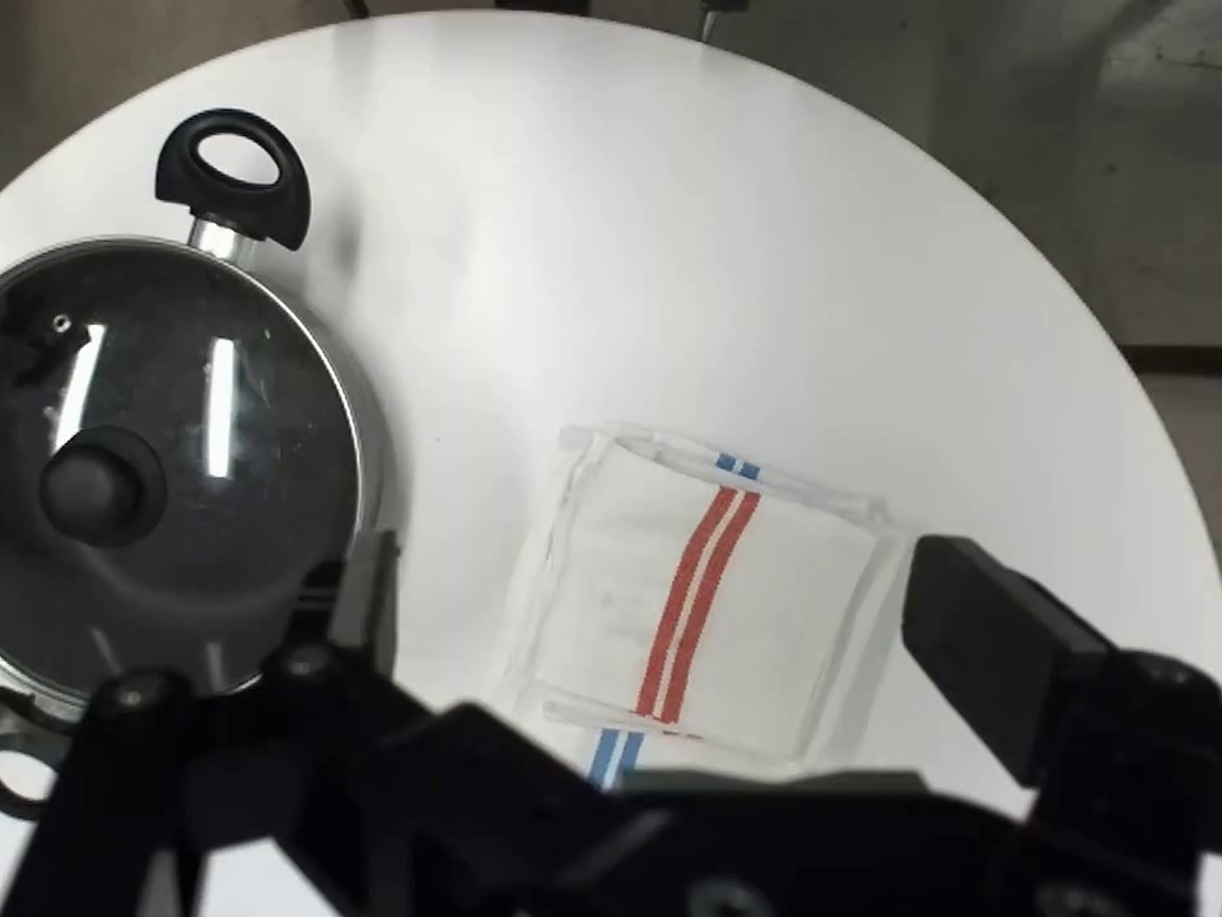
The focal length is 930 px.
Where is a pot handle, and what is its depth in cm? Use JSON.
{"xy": [267, 210], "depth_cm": 45.2}
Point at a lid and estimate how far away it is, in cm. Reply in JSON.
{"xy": [255, 510], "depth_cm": 58.3}
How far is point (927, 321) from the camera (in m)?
0.53
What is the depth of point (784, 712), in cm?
52.5
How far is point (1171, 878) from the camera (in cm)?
7.6
